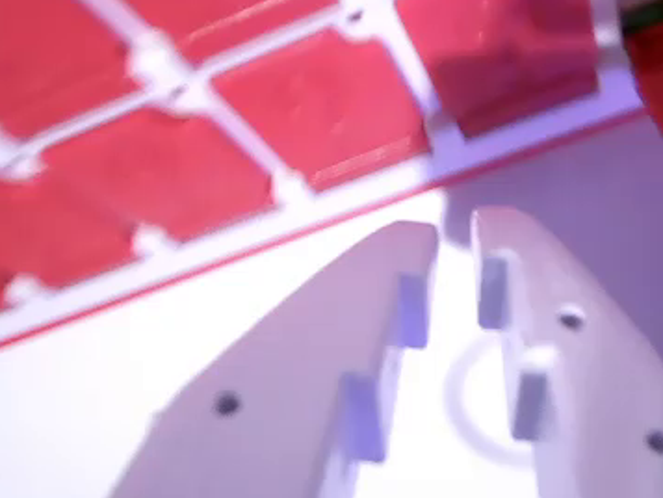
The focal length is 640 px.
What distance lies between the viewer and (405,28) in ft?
0.30

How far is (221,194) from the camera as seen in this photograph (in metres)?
0.12

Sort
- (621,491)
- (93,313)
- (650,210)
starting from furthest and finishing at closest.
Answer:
(93,313) → (650,210) → (621,491)

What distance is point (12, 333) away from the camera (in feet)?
0.53

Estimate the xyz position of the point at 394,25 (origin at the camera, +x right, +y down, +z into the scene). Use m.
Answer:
(0.009, -0.033, 0.092)

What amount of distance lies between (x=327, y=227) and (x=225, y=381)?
0.253ft

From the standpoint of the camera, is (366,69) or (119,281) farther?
(119,281)

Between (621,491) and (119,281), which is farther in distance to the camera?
(119,281)

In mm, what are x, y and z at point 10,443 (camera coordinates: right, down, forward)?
(-83, 49, 187)

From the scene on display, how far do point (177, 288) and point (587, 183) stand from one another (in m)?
0.10

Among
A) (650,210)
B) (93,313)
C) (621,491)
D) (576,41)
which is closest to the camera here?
(621,491)

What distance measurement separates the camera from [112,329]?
168 mm

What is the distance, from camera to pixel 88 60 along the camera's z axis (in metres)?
0.09

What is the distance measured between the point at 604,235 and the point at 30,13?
0.369ft

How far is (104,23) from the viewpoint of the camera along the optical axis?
8.6 centimetres

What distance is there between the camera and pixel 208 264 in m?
0.15

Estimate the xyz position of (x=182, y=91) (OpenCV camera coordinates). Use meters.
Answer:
(-0.023, -0.024, 0.099)

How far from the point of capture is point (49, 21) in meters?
0.09

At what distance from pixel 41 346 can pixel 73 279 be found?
40 millimetres

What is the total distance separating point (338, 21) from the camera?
3.53 inches

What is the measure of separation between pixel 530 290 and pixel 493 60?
4.2cm

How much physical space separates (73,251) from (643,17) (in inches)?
4.58
